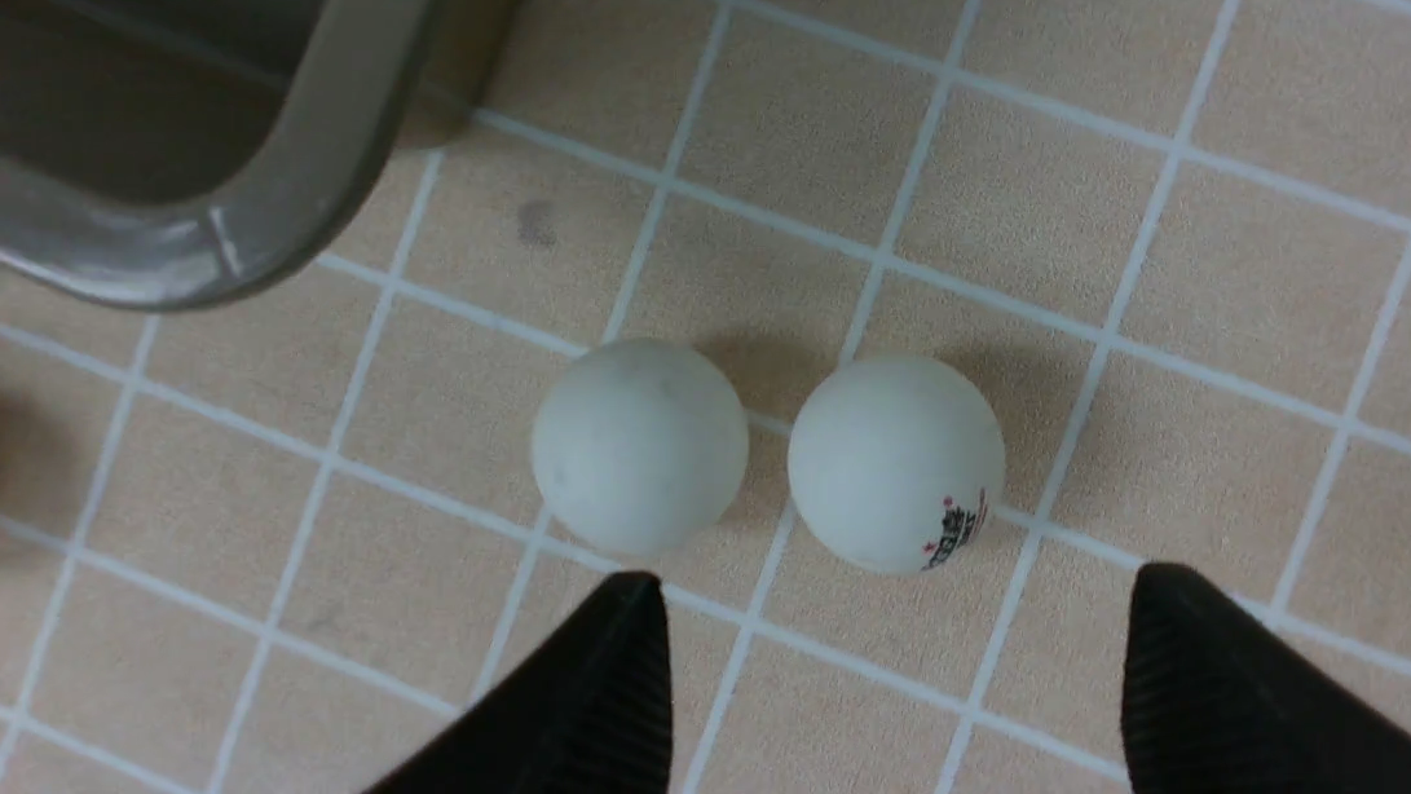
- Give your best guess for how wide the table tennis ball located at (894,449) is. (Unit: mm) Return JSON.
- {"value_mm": 38}
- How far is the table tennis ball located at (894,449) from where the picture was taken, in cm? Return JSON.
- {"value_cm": 19.8}
